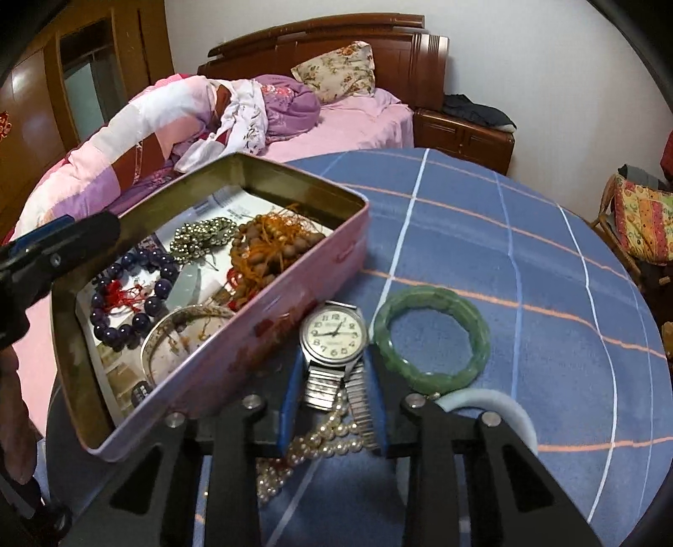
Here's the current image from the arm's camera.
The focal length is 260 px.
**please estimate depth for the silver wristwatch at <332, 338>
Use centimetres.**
12.2 cm from the camera.

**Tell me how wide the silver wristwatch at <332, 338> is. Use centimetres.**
Just about 2.7 cm.

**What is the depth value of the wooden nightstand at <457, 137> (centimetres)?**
Somewhere near 101.4 cm.

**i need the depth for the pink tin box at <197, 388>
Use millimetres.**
91 mm from the camera.

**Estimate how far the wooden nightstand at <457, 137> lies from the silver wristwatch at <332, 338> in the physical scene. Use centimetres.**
Estimated: 134.4 cm.

